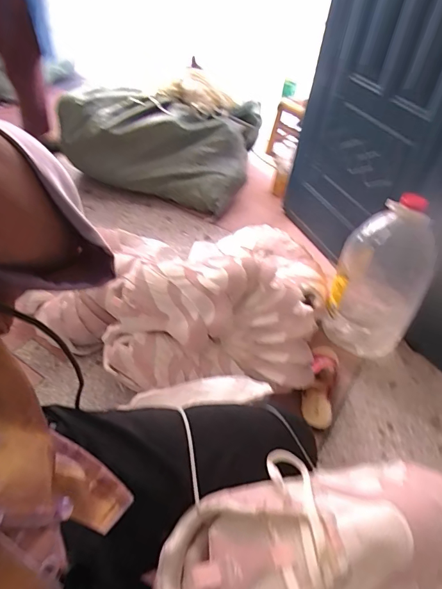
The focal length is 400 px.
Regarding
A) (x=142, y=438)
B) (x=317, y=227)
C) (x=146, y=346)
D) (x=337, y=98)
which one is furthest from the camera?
(x=317, y=227)

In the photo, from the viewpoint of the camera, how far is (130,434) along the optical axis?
394mm

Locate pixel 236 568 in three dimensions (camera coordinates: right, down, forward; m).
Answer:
(0.012, 0.218, 0.321)

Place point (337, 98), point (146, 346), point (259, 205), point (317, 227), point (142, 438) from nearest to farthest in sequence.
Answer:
point (142, 438) → point (146, 346) → point (337, 98) → point (317, 227) → point (259, 205)

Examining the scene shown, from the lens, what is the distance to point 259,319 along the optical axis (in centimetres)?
82.7

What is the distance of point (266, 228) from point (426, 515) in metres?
0.982

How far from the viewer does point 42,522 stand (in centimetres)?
21.9

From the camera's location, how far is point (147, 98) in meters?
1.331

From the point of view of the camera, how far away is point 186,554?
365mm

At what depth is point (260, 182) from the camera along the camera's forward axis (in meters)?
1.642

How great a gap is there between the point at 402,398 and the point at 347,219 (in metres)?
0.515

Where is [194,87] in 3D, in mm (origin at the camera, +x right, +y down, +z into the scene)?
(-87, -679, 1325)

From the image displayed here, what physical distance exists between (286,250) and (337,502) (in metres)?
0.844

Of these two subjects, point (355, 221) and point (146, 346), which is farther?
point (355, 221)

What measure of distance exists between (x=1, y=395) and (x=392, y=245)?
85.7cm

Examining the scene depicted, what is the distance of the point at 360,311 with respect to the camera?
1077 mm

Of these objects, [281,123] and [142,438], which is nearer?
[142,438]

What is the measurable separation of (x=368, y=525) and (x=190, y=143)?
1.255 metres

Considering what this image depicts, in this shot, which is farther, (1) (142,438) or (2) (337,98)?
(2) (337,98)

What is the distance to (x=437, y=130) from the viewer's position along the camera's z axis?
904 mm

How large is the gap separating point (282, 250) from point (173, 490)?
853mm

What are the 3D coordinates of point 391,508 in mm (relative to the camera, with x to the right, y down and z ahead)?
(147, 184, 349)

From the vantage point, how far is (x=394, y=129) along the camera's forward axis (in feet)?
3.104
